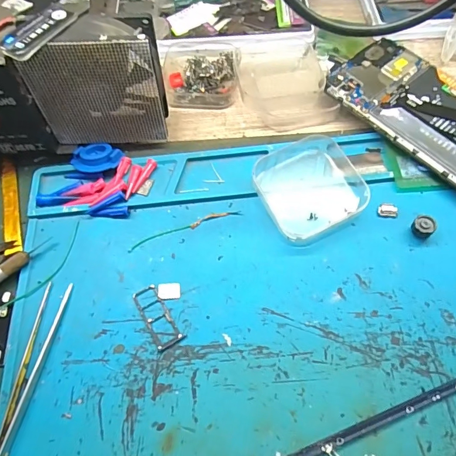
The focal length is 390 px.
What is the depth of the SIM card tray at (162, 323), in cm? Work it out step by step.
Endpoints: (142, 289), (173, 347)
True span ≈ 3.8 cm
Span in pixels = √((173 - 142)² + (347 - 289)²) = 66 px
Distance from the camera = focal length · true span / span in pixels = 390 · 3.8 / 66 = 22.5 cm
